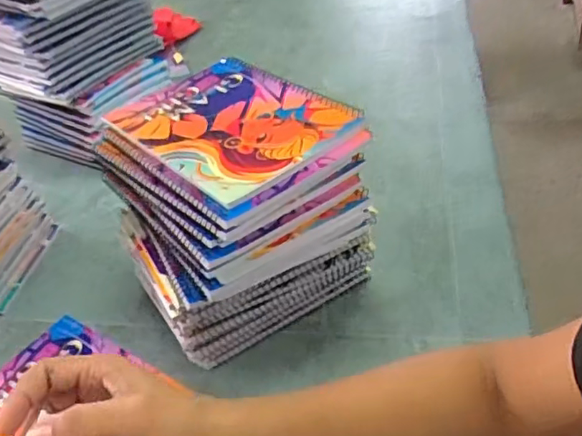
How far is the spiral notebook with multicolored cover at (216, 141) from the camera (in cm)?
48.0
